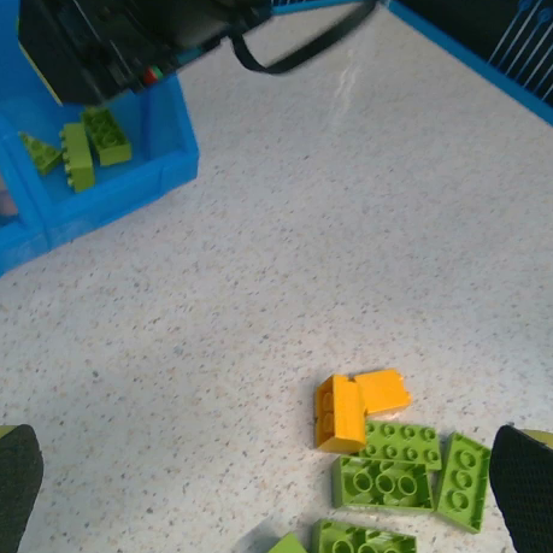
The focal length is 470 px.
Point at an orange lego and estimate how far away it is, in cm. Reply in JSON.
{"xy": [340, 412], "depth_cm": 32.7}
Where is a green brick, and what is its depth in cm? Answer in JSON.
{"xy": [466, 466], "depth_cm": 34.3}
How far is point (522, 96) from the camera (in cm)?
73.4
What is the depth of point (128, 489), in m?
0.31
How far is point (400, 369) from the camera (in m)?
0.40
